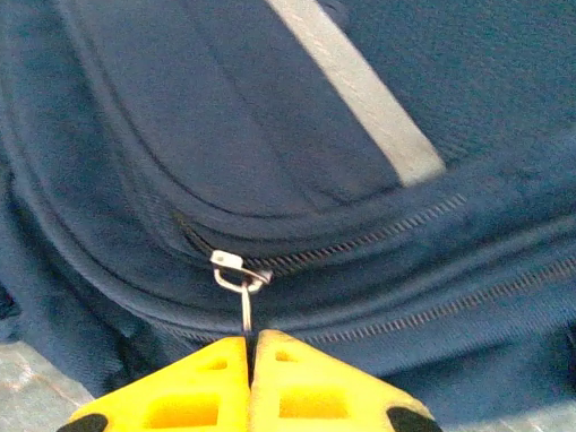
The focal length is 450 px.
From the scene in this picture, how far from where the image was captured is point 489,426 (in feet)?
0.75

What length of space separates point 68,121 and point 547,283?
0.16m

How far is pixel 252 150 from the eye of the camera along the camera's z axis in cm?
13.7

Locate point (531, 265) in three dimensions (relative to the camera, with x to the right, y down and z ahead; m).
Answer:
(0.070, 0.014, 0.133)

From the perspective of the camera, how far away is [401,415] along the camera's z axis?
0.208 ft

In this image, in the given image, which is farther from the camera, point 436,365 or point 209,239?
point 436,365

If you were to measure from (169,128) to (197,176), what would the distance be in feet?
0.06

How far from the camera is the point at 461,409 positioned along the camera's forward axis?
0.17 m

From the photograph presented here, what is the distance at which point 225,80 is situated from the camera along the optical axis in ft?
0.47

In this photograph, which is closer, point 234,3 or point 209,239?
point 209,239

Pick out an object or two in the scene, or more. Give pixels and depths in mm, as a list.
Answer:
- backpack (238, 92): 143 mm

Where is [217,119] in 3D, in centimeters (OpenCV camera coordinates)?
(-2.2, -3.1, 14.0)

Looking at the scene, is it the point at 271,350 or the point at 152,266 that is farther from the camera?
the point at 152,266

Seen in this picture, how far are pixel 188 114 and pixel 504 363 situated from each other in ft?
0.44

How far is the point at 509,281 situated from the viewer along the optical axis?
0.13m

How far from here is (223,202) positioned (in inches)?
5.15

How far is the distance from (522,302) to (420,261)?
31 millimetres

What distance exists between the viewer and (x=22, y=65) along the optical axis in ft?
0.51
